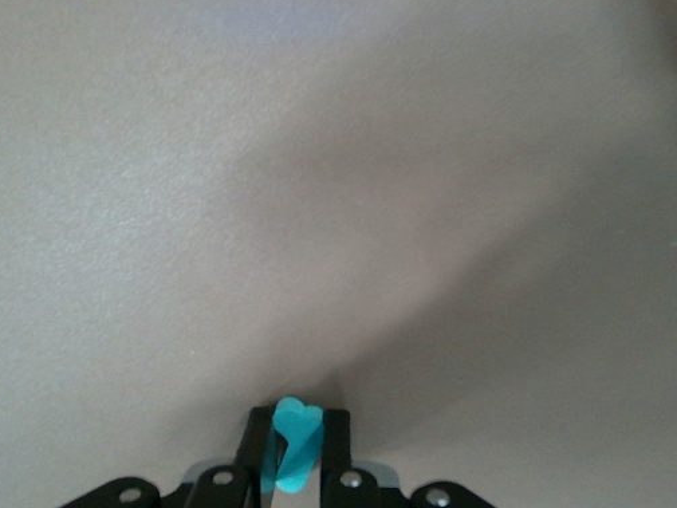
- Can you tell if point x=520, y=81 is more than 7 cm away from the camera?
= yes
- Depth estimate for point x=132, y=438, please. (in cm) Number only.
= 16.4
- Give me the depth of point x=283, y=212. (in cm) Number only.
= 15.1
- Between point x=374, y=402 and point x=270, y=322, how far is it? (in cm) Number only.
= 4.1
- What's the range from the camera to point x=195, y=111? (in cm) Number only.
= 14.6
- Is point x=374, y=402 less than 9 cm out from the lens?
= no
